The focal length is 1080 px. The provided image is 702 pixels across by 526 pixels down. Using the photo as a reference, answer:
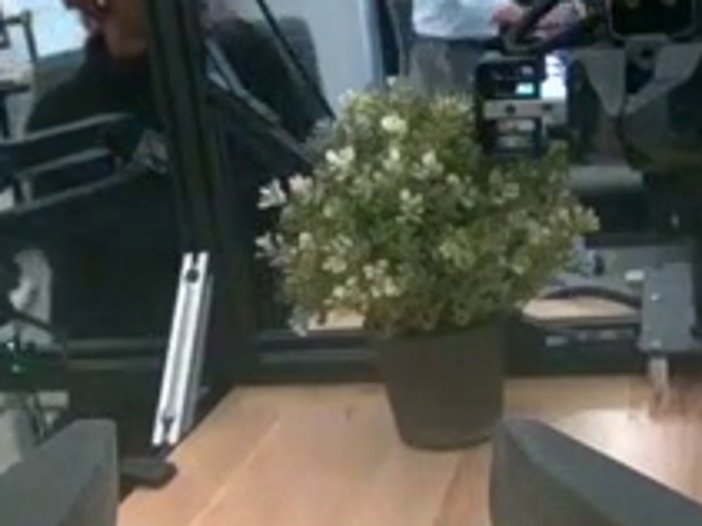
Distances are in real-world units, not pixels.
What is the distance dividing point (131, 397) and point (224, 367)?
80 millimetres

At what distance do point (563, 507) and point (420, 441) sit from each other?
1.935 feet

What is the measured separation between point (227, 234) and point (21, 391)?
23.6 cm

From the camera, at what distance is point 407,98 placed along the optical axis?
628 millimetres

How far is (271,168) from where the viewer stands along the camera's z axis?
807 mm

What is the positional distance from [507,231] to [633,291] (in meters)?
0.254

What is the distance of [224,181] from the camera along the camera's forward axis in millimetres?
793

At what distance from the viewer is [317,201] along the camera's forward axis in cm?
62.7

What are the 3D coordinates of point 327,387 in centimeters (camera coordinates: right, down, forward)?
(-2.0, 9.3, 80.6)

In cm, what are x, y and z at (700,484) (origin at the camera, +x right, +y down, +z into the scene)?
(17.9, 11.5, 58.4)

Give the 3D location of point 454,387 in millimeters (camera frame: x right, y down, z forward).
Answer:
(58, 74, 650)

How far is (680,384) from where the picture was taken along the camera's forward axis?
2.382 feet

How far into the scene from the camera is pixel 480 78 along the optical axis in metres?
0.621

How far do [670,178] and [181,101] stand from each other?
0.334 meters

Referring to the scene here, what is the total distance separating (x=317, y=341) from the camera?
837mm

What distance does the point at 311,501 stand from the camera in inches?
24.37

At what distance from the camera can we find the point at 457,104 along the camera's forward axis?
62.5 centimetres
